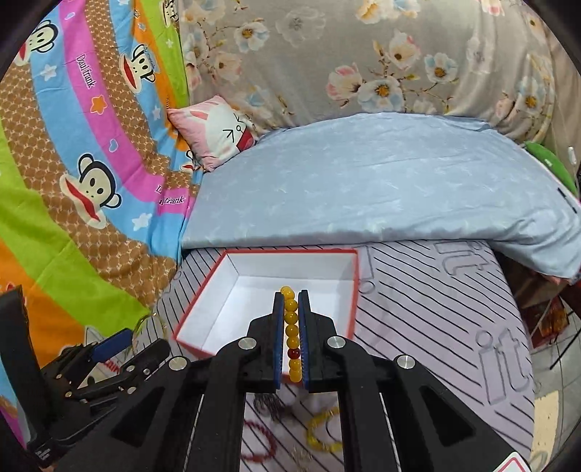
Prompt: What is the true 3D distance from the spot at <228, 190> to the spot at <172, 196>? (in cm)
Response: 18.6 centimetres.

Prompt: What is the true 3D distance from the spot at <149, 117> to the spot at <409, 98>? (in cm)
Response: 109.6 centimetres.

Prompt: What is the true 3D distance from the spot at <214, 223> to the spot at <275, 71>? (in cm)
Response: 79.9 centimetres.

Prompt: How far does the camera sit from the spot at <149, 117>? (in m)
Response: 0.592 metres.

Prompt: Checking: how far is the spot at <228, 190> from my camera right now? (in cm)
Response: 65.6 centimetres.

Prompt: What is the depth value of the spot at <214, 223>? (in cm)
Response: 52.7 centimetres.

